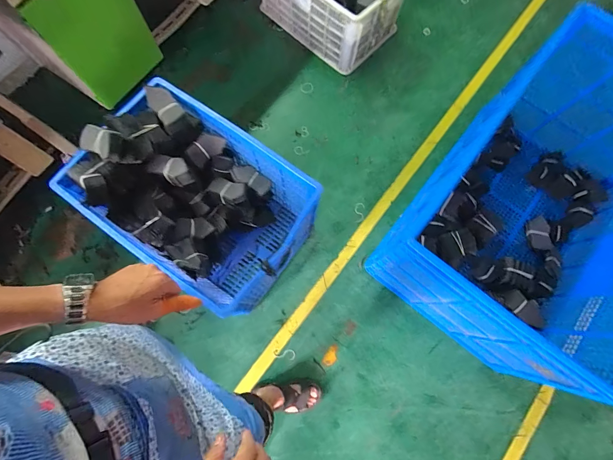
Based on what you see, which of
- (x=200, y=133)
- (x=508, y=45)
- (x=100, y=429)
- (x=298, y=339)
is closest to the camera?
(x=100, y=429)

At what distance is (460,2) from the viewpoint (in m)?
1.598

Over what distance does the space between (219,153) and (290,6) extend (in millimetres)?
864

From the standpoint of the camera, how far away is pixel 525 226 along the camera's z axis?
4.294ft

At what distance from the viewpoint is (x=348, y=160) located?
55.07 inches

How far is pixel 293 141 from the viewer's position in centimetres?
142.9

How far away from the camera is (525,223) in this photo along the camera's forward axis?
1314mm

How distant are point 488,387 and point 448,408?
17.5cm

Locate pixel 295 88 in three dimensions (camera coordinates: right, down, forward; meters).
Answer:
(-0.051, -0.681, 1.503)

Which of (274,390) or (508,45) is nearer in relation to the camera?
(274,390)

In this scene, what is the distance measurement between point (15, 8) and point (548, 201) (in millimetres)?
2068

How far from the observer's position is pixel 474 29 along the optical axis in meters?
1.584

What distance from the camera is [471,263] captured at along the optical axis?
1.225m

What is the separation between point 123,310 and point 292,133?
1203mm

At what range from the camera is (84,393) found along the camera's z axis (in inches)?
14.13

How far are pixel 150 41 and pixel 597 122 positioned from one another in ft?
6.119

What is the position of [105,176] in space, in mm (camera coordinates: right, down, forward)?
(-604, -161, 939)

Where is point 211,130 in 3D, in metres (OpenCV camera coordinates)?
(-0.329, -0.343, 1.075)

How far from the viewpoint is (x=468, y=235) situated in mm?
1245

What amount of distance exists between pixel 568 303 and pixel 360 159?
3.107 ft

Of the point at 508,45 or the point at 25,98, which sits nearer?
the point at 25,98

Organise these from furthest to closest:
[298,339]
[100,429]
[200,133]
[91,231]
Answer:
[91,231], [298,339], [200,133], [100,429]

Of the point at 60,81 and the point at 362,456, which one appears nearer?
the point at 362,456
